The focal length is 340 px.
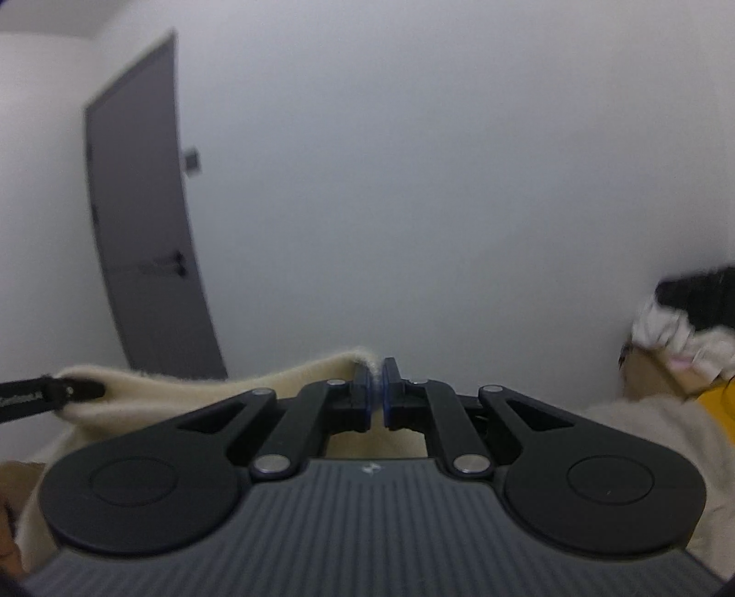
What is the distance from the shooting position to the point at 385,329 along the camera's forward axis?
1.131 m

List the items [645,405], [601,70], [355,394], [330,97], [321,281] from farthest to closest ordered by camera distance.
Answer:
[321,281]
[330,97]
[601,70]
[645,405]
[355,394]

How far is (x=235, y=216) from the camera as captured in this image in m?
1.207

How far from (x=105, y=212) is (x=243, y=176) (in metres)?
1.153

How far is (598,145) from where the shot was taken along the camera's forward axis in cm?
73.7

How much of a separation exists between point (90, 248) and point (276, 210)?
152.0 cm

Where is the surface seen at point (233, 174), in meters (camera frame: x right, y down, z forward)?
(-0.539, -0.440, 1.159)

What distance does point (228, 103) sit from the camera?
1.073 metres

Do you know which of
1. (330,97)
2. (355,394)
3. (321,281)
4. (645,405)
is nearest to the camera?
(355,394)

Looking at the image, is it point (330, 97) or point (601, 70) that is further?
point (330, 97)

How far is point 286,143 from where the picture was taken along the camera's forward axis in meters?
1.052

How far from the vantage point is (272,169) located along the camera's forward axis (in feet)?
3.606

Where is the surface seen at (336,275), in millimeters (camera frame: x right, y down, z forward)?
(-130, -50, 1136)

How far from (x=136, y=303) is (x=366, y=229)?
1.457 m

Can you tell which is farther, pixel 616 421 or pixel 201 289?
pixel 201 289

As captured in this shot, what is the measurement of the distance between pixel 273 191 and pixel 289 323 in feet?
1.625

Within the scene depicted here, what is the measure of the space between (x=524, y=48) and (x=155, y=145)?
156.2 centimetres

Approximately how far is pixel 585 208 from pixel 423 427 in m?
0.955

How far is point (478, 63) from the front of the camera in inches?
30.93

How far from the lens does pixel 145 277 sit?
150.3cm

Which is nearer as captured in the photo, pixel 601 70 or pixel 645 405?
pixel 645 405

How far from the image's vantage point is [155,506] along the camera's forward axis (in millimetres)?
40

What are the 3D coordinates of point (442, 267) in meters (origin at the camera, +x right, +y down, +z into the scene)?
(0.201, -0.068, 1.008)
